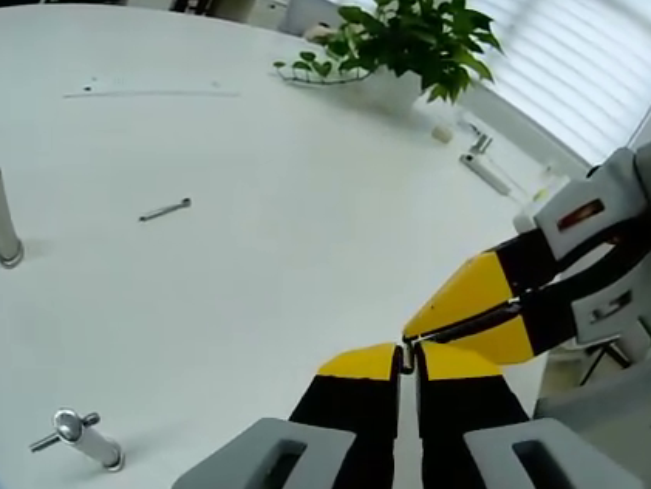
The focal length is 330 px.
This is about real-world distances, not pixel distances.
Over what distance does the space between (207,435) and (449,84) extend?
0.837 m

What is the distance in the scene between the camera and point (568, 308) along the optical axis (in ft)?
0.342

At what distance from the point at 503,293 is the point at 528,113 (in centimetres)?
233.1

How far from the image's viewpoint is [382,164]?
19.94 inches

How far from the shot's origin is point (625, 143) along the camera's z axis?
1391 mm

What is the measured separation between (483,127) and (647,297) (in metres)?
1.575

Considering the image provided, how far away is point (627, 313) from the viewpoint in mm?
95

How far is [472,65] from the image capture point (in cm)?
59.0

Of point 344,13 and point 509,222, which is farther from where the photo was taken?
point 344,13

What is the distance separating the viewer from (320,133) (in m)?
0.493

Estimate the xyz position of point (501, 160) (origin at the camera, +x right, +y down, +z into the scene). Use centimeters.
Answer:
(61.0, -28.9, 99.2)

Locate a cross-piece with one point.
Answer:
(48,443)

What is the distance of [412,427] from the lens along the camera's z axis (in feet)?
0.646

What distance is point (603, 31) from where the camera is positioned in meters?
1.228

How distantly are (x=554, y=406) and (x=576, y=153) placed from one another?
85.37 inches

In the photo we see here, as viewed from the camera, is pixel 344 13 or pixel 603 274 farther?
pixel 344 13

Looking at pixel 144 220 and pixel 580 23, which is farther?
pixel 580 23

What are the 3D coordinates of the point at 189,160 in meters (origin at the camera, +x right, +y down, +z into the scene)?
(-0.146, -0.081, 0.313)
